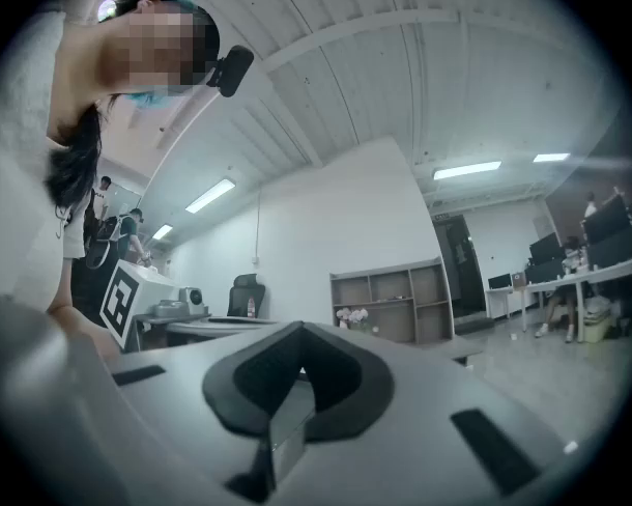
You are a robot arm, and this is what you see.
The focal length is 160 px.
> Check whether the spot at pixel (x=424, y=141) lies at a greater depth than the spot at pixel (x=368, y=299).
Yes.
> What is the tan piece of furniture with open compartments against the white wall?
A shelf unit
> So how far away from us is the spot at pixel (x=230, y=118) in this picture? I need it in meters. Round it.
1.2 meters.
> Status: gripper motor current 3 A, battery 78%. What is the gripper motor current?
The gripper motor current is 3 A.
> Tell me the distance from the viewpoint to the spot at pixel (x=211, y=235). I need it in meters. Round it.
2.5 meters.
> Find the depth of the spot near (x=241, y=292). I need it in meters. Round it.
1.7 meters.
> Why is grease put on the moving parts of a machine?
Grease reduces friction and wear between parts that rub together.
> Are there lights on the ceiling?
Yes, there are several bright lights on the ceiling.
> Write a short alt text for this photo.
A fisheye view from a gripper in a bright office, with a person leaning in at the left and others at desks in the background.
